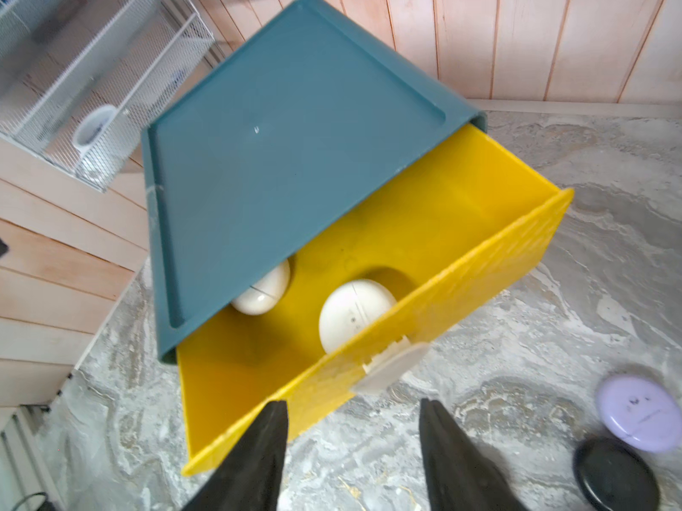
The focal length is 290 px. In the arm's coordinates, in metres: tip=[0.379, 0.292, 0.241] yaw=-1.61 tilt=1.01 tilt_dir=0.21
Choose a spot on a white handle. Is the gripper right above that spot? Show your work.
White handle: at (390, 369)
Spot straight below the gripper: (441, 417)
Gap right in the image ~ 0.000 m
Gap up in the image ~ 0.019 m
Image right, in the arm's axes = (cos(yaw), sin(yaw)) = (cos(-1.61), sin(-1.61)) = (-0.039, -0.999)
Image up, in the arm's axes = (-sin(yaw), cos(yaw)) = (0.999, -0.039)
Move = gap right * image right + gap up * image up = 0.000 * (-0.039, -0.999) + 0.019 * (0.999, -0.039) = (0.019, -0.001) m
Goal = tip + move = (0.379, 0.292) + (0.019, -0.001) = (0.398, 0.291) m
Distance to move = sqrt(0.019**2 + (-0.001)**2) = 0.019 m
Lined up (within 0.02 m)? 0.019 < 0.02, so yes
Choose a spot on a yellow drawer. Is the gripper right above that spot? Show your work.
Yellow drawer: at (493, 265)
Spot straight below the gripper: (441, 417)
Gap right in the image ~ 0.053 m
Gap up in the image ~ 0.053 m
Image right, in the arm's axes = (cos(yaw), sin(yaw)) = (cos(-1.61), sin(-1.61)) = (-0.039, -0.999)
Image up, in the arm's axes = (-sin(yaw), cos(yaw)) = (0.999, -0.039)
Move = gap right * image right + gap up * image up = 0.053 * (-0.039, -0.999) + 0.053 * (0.999, -0.039) = (0.051, -0.055) m
Goal = tip + move = (0.379, 0.292) + (0.051, -0.055) = (0.430, 0.237) m
Distance to move = sqrt(0.051**2 + (-0.055)**2) = 0.075 m
Lined up (within 0.02 m)? 0.075 >= 0.02, so no
